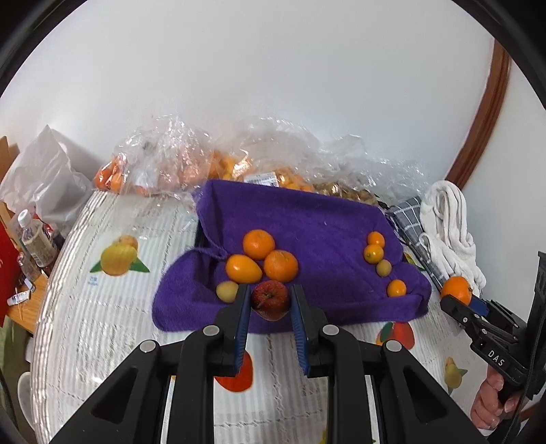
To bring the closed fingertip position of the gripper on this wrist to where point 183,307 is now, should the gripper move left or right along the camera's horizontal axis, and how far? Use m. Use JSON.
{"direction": "left", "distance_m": 0.081}

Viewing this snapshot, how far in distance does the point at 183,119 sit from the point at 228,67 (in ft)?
0.449

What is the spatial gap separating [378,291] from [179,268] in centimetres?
27.2

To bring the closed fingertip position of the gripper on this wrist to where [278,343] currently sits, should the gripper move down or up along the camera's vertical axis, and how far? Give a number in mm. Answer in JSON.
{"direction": "down", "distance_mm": 81}

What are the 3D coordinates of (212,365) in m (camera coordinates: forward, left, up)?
(0.062, 0.020, -0.045)

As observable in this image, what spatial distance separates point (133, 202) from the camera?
0.938 ft

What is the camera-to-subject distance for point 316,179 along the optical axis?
38.7 cm

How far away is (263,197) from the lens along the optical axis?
1.092 feet

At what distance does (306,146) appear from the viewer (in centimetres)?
36.7

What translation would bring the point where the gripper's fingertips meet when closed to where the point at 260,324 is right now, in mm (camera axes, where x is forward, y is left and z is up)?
(71, 10, -55)

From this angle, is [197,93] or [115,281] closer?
[115,281]

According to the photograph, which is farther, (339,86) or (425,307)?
(339,86)

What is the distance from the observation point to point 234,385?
0.166m

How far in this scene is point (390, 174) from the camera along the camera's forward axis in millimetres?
359

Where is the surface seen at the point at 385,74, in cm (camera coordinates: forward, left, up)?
(29.6, -24.8, 35.0)

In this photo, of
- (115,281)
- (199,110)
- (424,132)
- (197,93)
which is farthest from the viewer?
(424,132)

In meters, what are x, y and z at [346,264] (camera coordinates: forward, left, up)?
(0.303, -0.117, -0.042)

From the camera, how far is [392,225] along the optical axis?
0.391 m

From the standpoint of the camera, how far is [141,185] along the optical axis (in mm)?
281

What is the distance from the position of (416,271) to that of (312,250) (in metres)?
0.187

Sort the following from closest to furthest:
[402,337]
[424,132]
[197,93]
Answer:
[402,337], [197,93], [424,132]

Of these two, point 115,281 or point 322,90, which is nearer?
point 115,281

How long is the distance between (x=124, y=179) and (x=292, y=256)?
0.962 ft

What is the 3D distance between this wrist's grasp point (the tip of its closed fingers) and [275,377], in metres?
0.120

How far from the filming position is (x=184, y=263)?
0.202m

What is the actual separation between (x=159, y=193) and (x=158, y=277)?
14.4 centimetres

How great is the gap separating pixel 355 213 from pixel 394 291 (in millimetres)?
170
